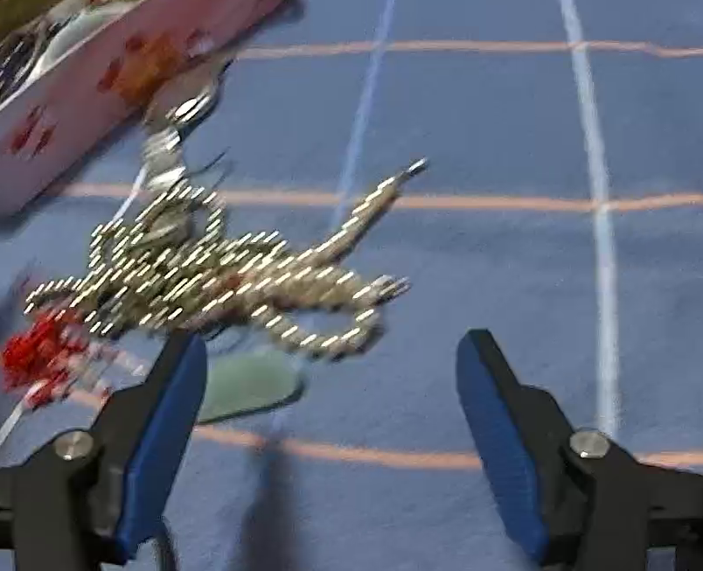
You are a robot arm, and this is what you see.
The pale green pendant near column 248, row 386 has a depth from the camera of 15.8 centimeters.
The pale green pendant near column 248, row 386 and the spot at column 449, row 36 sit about 17.7 centimeters from each other.
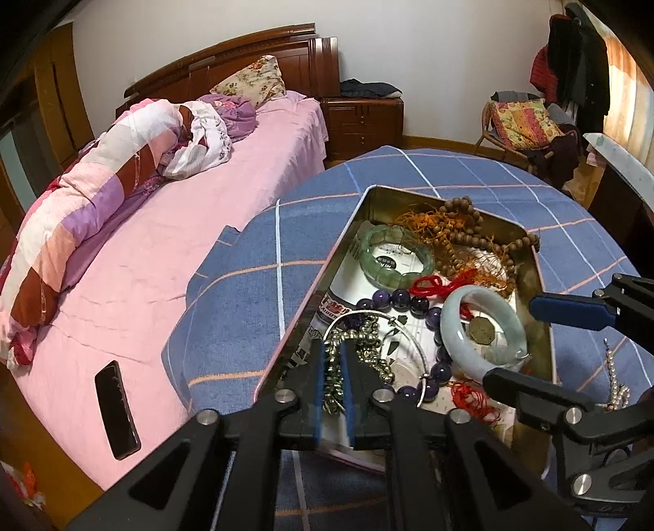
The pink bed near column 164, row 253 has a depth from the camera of 45.9 centimeters.
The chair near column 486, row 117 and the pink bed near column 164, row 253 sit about 167.9 centimeters from each other.
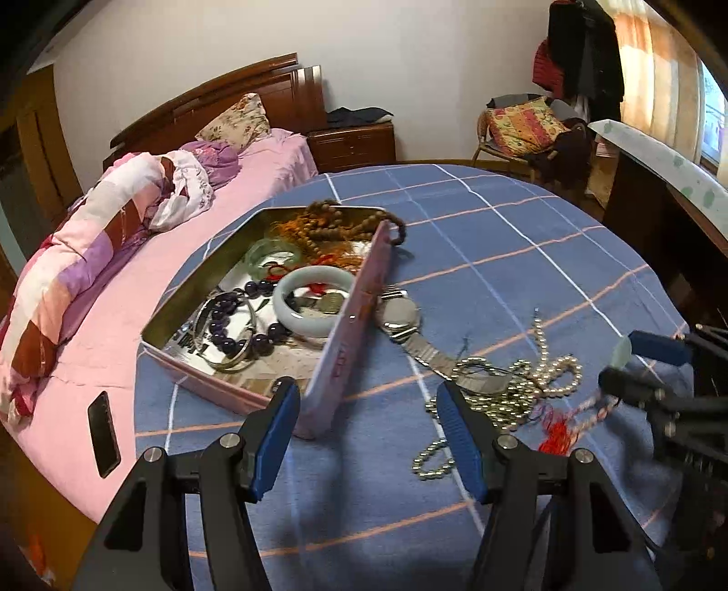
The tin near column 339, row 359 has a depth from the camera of 16.1 centimeters.
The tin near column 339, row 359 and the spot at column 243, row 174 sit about 125.6 centimeters from each other.
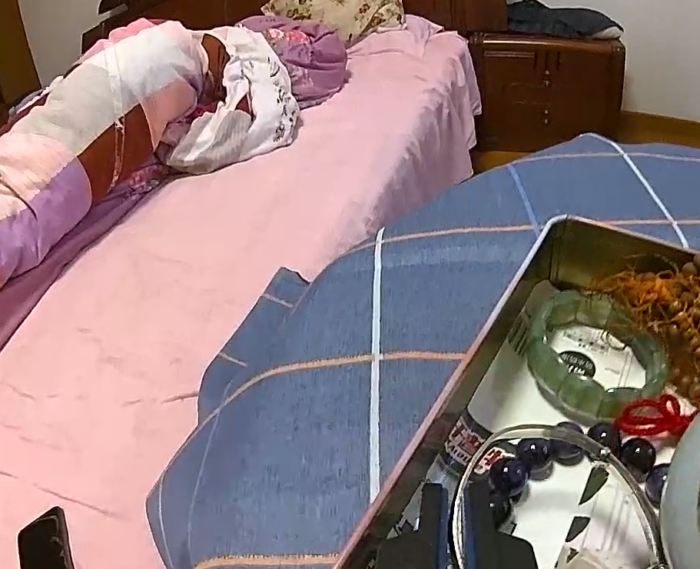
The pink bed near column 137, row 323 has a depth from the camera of 53.7 centimeters.
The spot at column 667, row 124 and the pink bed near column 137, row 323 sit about 215.3 centimeters from each other.
